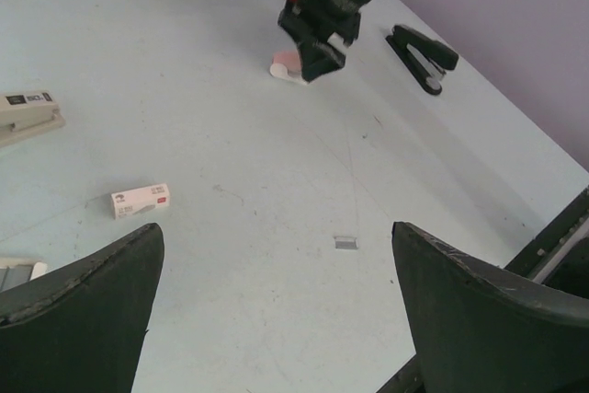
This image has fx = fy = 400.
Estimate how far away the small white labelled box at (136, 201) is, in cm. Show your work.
Real size: about 5.3 cm
Edges: (113, 206), (169, 195)
Apparent size = sqrt((169 - 113)^2 + (206 - 195)^2) = 57 px
Distance from the camera = focal length * real size / apparent size = 400 * 5.3 / 57 = 37.2 cm
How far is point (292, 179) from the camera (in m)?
0.493
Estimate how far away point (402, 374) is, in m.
0.397
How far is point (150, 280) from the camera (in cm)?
13.4
